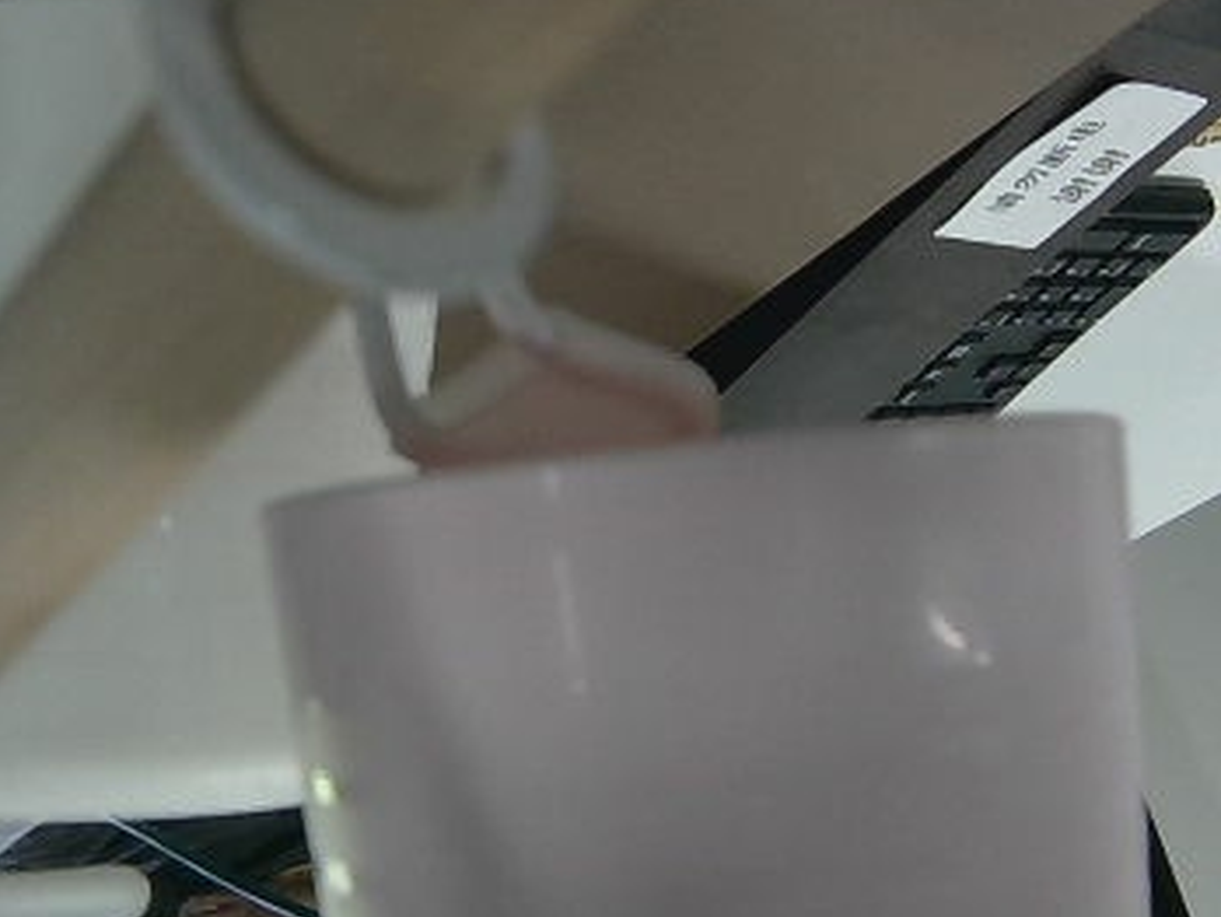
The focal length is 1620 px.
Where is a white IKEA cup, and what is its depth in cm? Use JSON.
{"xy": [722, 754], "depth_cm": 10.8}
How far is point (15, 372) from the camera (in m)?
0.081
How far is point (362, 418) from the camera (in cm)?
18.7
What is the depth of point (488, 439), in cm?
11.9
